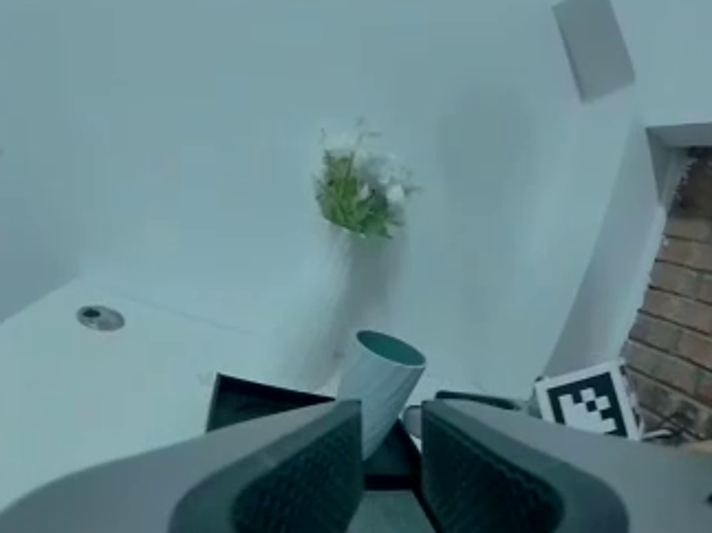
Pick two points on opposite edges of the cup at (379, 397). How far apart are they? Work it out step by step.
Physical span ≈ 7.1 cm
Edges: (339, 375), (403, 410)
Span in pixels = √((403 − 339)² + (410 − 375)²) = 73 px
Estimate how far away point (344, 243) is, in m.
0.42
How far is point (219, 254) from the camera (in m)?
0.50
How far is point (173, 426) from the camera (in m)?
0.27
